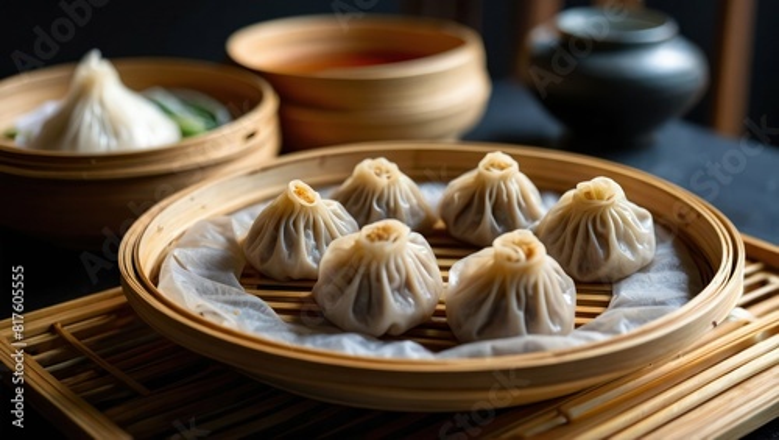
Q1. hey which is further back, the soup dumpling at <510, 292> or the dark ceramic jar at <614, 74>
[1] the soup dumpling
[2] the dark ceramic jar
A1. [2] the dark ceramic jar

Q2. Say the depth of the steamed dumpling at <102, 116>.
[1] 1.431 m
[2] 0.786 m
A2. [2] 0.786 m

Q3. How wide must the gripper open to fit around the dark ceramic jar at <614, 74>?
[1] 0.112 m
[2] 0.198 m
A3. [1] 0.112 m

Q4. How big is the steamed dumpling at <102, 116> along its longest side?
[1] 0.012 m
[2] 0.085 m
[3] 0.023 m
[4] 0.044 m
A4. [2] 0.085 m

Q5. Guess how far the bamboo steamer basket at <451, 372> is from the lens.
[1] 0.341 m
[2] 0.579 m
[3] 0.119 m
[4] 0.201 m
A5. [2] 0.579 m

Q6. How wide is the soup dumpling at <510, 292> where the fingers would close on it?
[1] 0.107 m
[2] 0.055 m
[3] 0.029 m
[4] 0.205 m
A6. [2] 0.055 m

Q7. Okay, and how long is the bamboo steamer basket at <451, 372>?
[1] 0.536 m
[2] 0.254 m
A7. [2] 0.254 m

